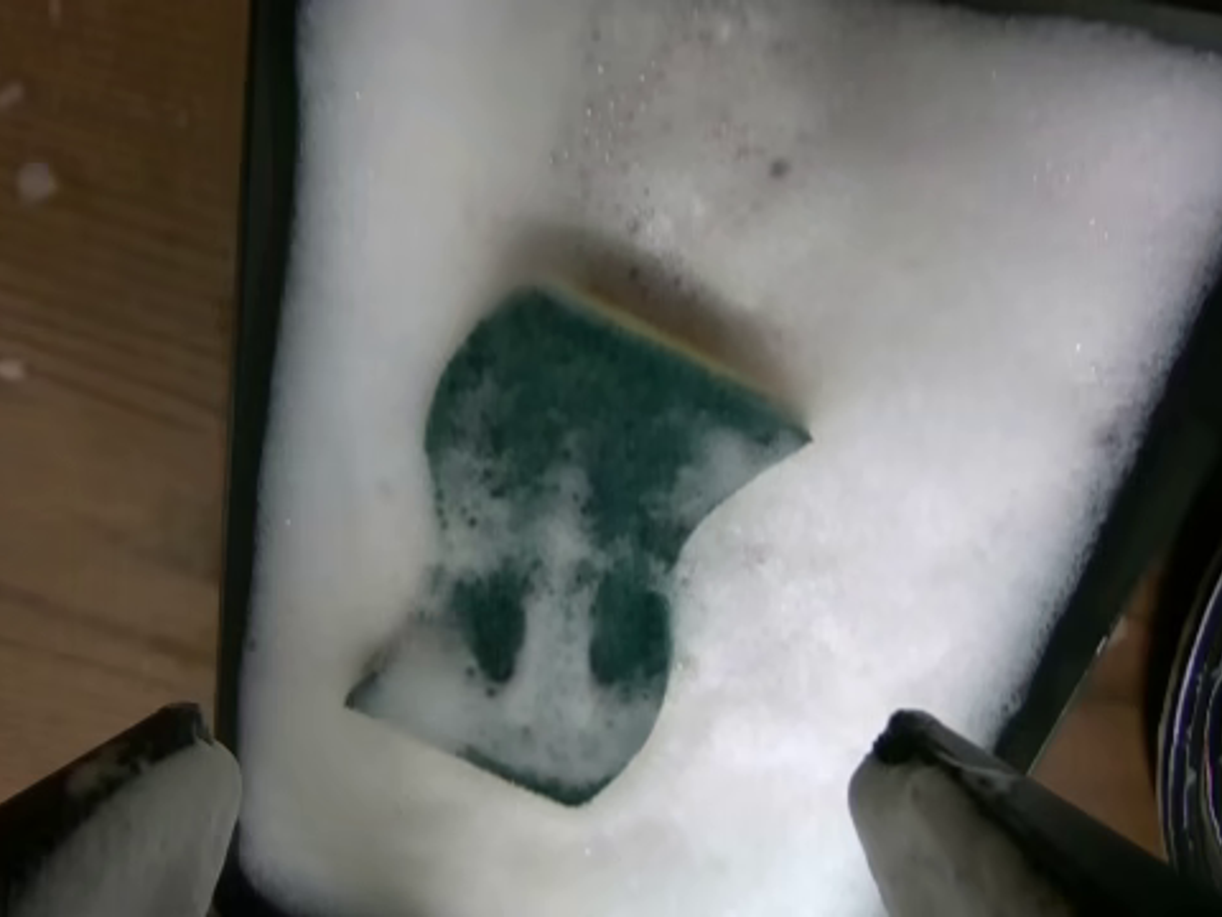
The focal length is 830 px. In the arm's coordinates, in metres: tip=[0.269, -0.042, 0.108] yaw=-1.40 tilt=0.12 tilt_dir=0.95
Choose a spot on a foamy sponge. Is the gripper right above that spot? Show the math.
Foamy sponge: pixel (596, 434)
Spot straight below the gripper: (578, 447)
Gap right in the picture ≈ 0.004 m
Gap up in the picture ≈ 0.003 m
Picture right, in the arm's axes = (cos(yaw), sin(yaw)) = (cos(-1.40), sin(-1.40)) = (0.170, -0.985)
Picture up, in the arm's axes = (-sin(yaw), cos(yaw)) = (0.985, 0.170)
Move = gap right * picture right + gap up * picture up = 0.004 * (0.170, -0.985) + 0.003 * (0.985, 0.170) = (0.004, -0.003) m
Goal = tip + move = (0.269, -0.042) + (0.004, -0.003) = (0.273, -0.045) m
Length of the move = sqrt(0.004^2 + (-0.003)^2) = 0.005 m
Lined up (within 0.02 m)? 0.005 < 0.02, so yes
